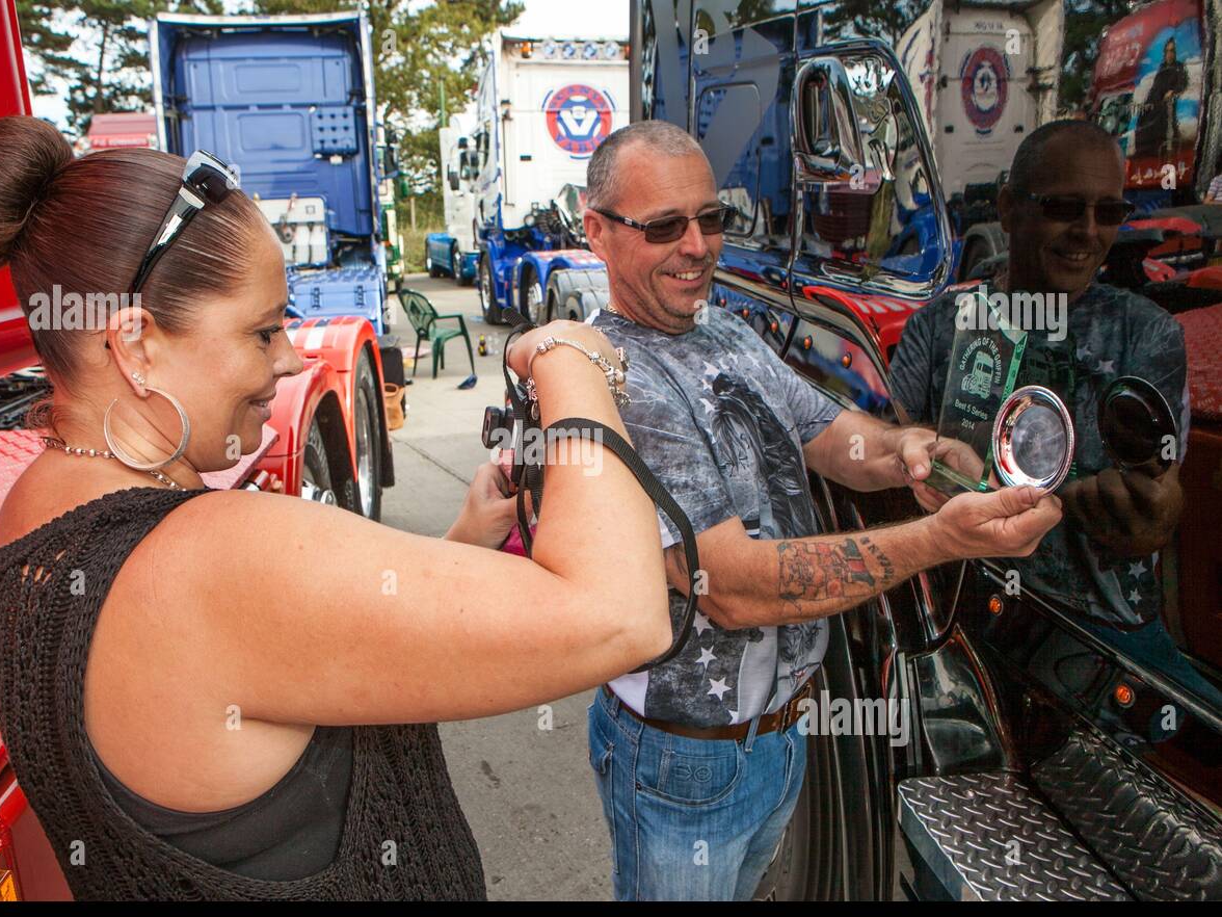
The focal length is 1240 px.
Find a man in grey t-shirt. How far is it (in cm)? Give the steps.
Location: (752, 538)
Opposite edges: (682, 131), (752, 894)
Span in the image = √((752 − 682)² + (894 − 131)²) = 766 px
Physical span ≈ 82.6 cm
Distance = focal length × physical span / span in the image = 1240 × 82.6 / 766 = 133.7 cm
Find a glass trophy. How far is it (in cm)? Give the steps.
Location: (974, 395)
Opposite edges: (957, 493), (984, 287)
Span in the image = √((984 − 957)² + (493 − 287)²) = 208 px
Physical span ≈ 18.5 cm
Distance = focal length × physical span / span in the image = 1240 × 18.5 / 208 = 110.3 cm
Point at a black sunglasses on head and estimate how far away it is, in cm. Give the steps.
Location: (187, 206)
Opposite edges: (129, 293), (218, 161)
Span in the image = √((218 − 129)² + (293 − 161)²) = 159 px
Physical span ≈ 11.9 cm
Distance = focal length × physical span / span in the image = 1240 × 11.9 / 159 = 92.8 cm
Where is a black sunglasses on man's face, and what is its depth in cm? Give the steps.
Location: (676, 224)
Opposite edges: (594, 210), (734, 219)
Span in the image = √((734 − 594)² + (219 − 210)²) = 140 px
Physical span ≈ 15.1 cm
Distance = focal length × physical span / span in the image = 1240 × 15.1 / 140 = 133.7 cm
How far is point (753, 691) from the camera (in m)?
1.331
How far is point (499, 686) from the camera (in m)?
0.823
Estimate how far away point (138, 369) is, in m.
0.909
